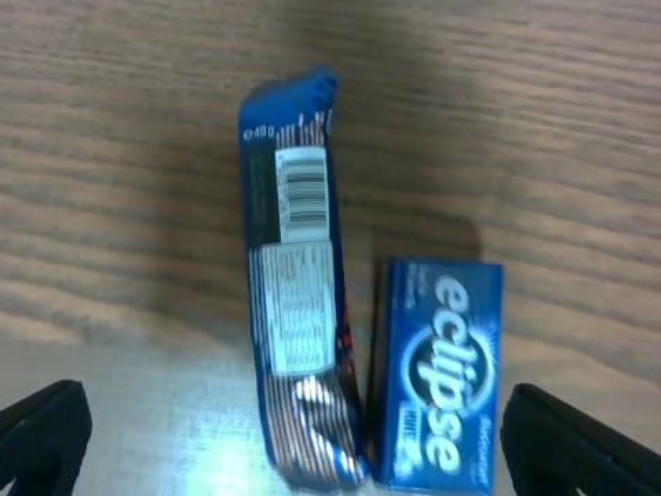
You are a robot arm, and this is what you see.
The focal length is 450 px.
Which is the more distant of pixel (54,448) and pixel (402,55)?
a) pixel (402,55)
b) pixel (54,448)
a)
Need depth of pixel (466,53) from the camera.
a) 17.9 cm
b) 8.2 cm
a)
If you stretched a string from pixel (4,105) straight to pixel (281,436), how long would it be?
a) 34.2 cm
b) 16.1 cm
b)
